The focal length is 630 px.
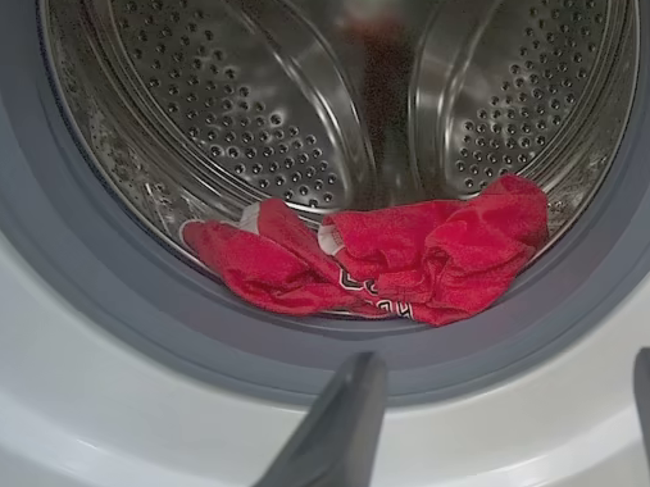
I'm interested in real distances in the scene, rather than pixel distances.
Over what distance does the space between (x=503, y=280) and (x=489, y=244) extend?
2.5cm

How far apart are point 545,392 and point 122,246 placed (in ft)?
0.828

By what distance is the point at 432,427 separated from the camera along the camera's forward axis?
1.229ft

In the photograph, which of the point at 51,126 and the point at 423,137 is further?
the point at 423,137

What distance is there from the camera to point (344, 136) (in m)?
0.652

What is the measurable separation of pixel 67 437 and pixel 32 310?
8.0 cm

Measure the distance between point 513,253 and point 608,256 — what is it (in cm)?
7.9

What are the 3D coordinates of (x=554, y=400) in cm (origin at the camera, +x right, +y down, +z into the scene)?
(13.8, 9.7, 35.8)

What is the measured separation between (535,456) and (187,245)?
10.20 inches

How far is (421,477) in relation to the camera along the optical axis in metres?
0.390

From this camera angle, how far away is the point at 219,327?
0.371 meters

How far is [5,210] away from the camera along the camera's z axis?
0.324 meters

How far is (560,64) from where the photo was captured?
0.592 m

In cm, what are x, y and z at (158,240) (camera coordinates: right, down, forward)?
(-9.6, 0.0, 41.9)

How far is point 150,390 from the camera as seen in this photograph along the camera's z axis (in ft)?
1.216

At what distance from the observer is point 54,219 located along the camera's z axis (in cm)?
32.7

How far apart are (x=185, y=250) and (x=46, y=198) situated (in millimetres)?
113

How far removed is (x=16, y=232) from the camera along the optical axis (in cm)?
32.9

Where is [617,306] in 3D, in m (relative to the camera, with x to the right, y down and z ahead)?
(0.164, 0.035, 0.328)

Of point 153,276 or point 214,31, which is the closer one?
point 153,276

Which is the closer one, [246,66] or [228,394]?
[228,394]
